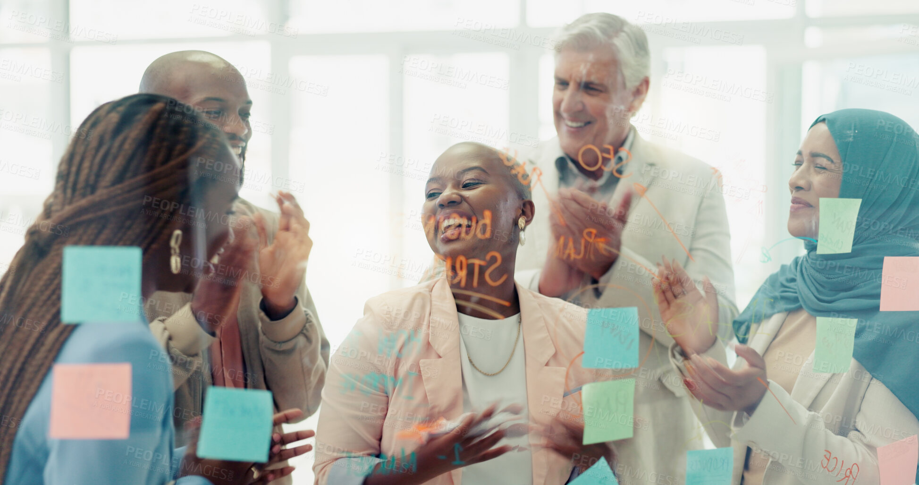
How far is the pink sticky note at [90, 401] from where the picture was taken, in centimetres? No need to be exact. 73 centimetres.
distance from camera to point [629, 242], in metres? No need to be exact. 0.82 metres.
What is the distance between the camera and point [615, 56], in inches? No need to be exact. 32 inches.
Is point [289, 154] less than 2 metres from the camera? Yes.
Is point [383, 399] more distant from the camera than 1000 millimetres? No.
